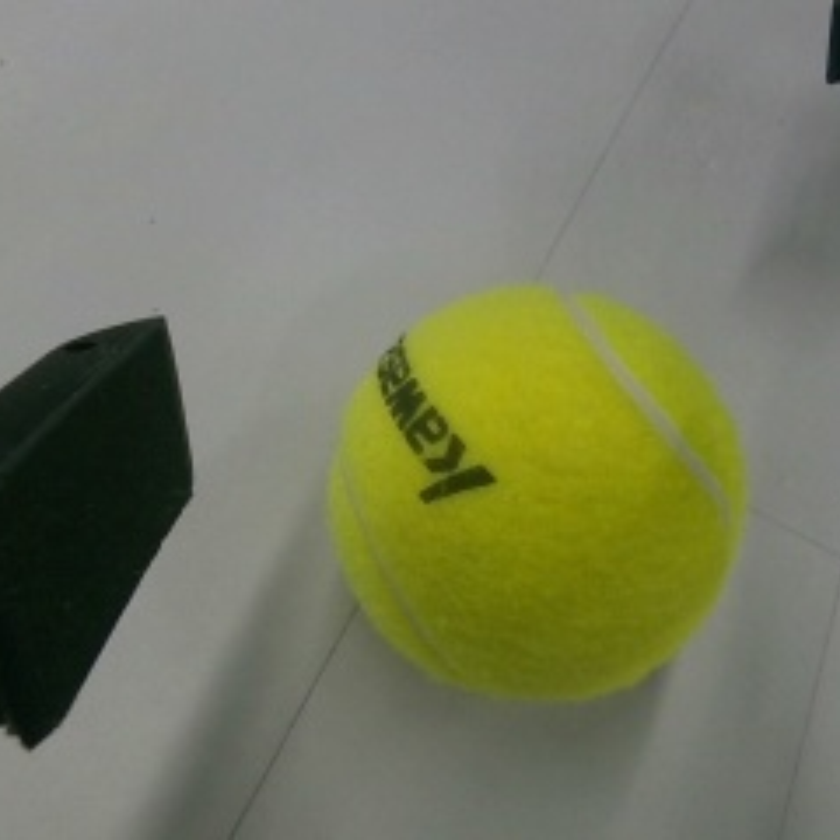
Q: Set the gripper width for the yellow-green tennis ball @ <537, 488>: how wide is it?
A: 6.0 cm.
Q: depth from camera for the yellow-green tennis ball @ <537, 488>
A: 9.5 cm.
